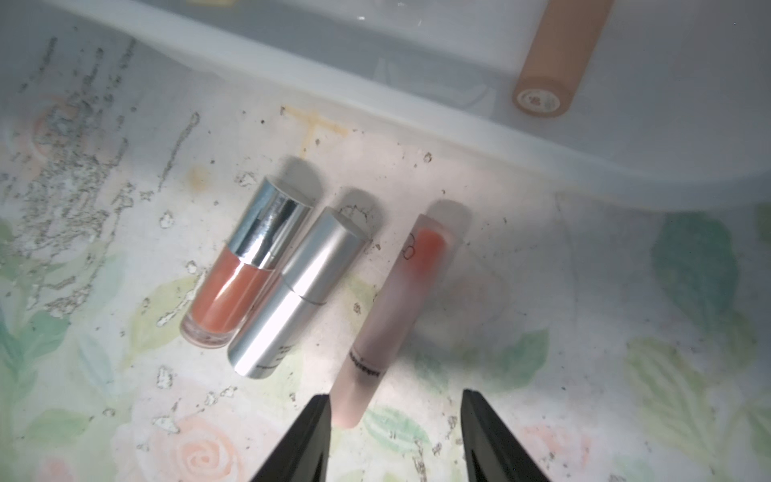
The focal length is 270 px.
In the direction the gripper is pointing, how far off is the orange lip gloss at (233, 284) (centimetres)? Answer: Approx. 3.4 centimetres
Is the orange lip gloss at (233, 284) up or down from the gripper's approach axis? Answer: Up
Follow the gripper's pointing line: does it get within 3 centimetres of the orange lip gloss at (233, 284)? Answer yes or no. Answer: No
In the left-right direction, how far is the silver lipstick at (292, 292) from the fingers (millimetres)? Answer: 40 millimetres to the left
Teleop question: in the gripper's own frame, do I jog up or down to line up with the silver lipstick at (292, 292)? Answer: Up
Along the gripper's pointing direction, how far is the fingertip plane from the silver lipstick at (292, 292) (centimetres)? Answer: Approx. 2.9 centimetres
